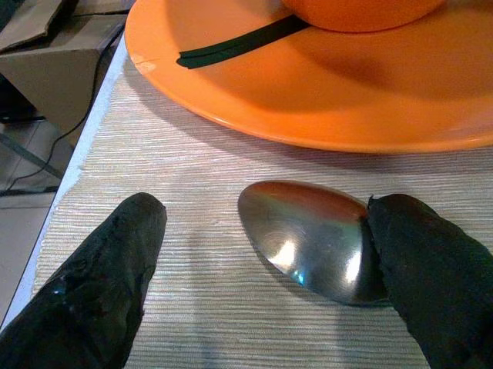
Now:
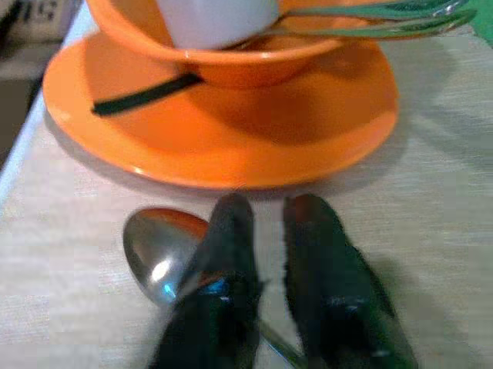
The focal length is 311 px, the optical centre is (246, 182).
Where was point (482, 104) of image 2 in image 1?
out of view
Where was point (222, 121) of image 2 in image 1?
[337, 72]
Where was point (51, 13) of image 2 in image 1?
out of view
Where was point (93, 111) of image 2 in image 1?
[179, 60]
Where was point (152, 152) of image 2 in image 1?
[253, 107]
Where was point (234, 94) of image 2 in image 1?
[348, 40]
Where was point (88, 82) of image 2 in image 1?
[172, 30]
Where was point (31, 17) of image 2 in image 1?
out of view
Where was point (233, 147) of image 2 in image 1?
[358, 102]
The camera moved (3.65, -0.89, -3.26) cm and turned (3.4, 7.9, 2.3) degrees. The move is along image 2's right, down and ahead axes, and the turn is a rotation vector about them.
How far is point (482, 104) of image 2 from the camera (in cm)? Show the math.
In image 1: out of view, so can't triangulate
Estimated depth ≈ 19.5 cm
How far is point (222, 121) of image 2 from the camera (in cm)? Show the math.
In image 1: (337, 72)
Lens distortion: small
Corrected for the turn = (337, 72) rotated by (-3.4, -7.9, -2.3) degrees = (287, 93)
Disparity in x = 287 − 222 = 65 px
Pixels from centre = 287 − 246 = 41 px
Depth = (focal length × move right − pixels from centre × move ahead) ÷ disparity = (311 × 3.65 − 41 × (-3.26)) ÷ 65 = (1135.15 − (-133.66)) ÷ 65 = 1268.81 ÷ 65 = 19.5 cm
